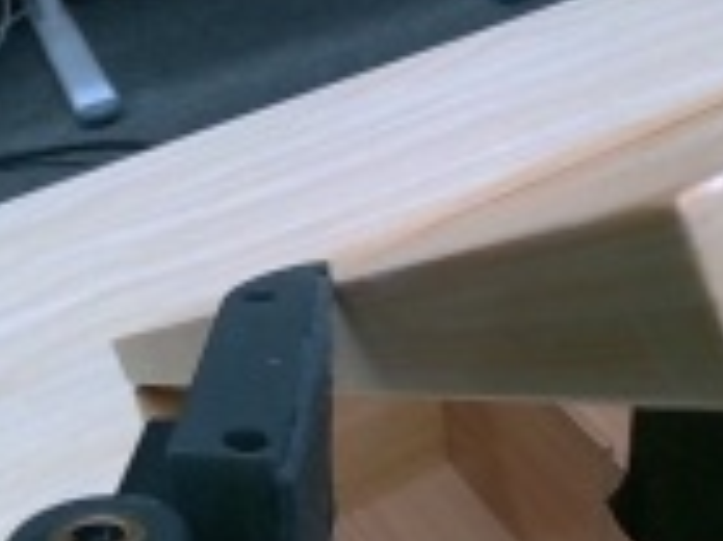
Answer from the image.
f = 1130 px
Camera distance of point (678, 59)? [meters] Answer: 0.523 meters, roughly.
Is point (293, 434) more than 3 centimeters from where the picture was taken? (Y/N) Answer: Y.
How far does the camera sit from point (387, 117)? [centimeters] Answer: Roughly 50.9 centimeters from the viewpoint.
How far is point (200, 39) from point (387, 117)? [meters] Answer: About 1.637 meters, straight-line.
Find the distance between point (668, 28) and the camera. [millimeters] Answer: The depth is 548 millimeters.
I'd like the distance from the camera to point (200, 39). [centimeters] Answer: It's roughly 207.9 centimeters from the lens.
